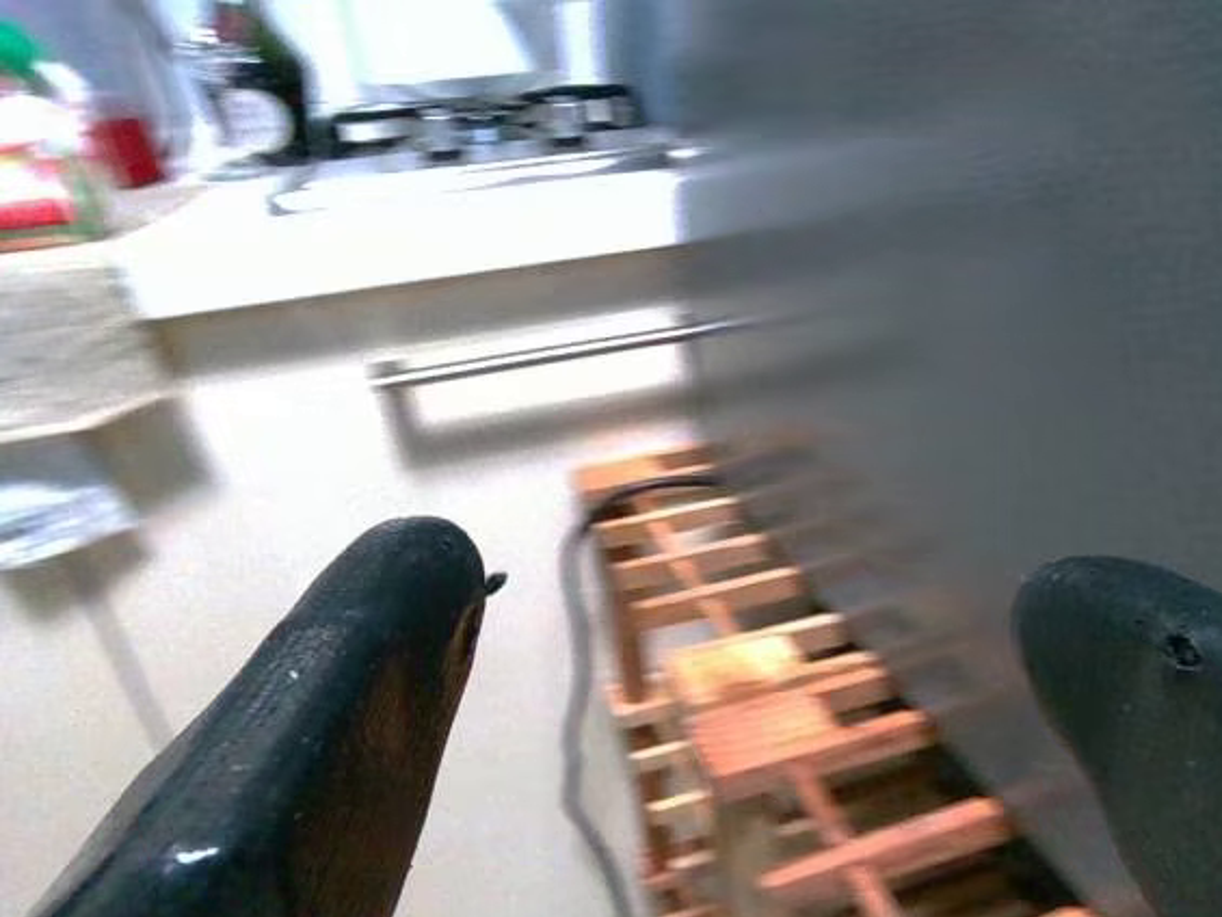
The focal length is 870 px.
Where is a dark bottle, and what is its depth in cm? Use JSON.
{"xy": [267, 76], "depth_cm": 76.0}
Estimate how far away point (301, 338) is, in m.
0.463
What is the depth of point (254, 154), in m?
0.776
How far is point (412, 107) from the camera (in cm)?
70.3
